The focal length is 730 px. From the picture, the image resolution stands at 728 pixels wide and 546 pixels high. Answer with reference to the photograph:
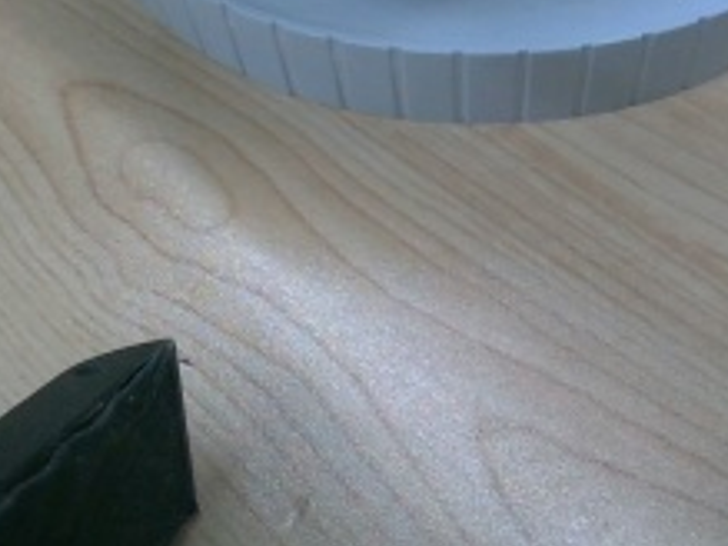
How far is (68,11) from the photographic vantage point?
6.06 inches

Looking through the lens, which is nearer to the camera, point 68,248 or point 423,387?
point 423,387

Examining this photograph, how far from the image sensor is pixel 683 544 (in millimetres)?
86

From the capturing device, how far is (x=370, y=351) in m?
0.107

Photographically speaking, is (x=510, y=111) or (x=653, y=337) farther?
(x=510, y=111)

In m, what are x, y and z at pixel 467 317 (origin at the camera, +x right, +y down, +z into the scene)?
(0.016, 0.007, 0.107)

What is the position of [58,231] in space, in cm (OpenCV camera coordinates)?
(-4.9, -0.6, 12.6)

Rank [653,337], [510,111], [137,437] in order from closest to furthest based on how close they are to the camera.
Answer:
[137,437] → [653,337] → [510,111]

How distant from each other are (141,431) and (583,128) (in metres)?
0.086

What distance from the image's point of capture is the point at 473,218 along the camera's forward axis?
0.116m

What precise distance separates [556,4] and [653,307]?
0.053 meters

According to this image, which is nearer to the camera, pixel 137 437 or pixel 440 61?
pixel 137 437

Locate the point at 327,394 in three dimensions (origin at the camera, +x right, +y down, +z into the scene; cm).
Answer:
(-0.5, 1.7, 10.4)

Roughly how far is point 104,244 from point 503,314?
6.5cm

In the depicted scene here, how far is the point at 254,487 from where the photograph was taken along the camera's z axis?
0.099 m

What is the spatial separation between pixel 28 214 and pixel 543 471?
0.305 feet

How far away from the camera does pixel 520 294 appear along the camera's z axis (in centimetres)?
10.8

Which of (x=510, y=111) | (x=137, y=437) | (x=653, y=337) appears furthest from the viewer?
(x=510, y=111)

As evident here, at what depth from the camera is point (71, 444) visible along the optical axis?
68 mm

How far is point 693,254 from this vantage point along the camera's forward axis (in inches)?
4.20

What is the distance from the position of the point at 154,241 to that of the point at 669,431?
8.5 cm

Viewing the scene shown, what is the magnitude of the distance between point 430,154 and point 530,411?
0.158ft

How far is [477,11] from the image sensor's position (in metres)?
0.120
